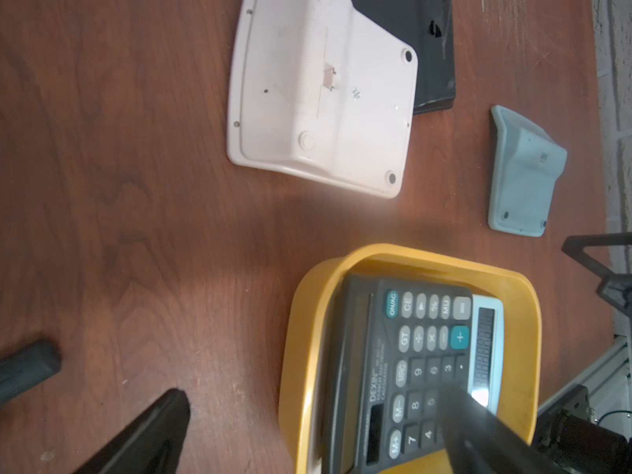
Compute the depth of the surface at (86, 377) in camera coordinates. That's 14.5 cm.
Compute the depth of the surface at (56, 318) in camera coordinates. That's 14.1 cm.
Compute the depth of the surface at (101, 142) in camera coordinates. That's 15.3 cm.
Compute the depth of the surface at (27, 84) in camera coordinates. That's 14.0 cm.
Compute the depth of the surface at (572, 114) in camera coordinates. That's 44.1 cm.
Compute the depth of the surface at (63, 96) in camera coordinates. That's 14.7 cm.
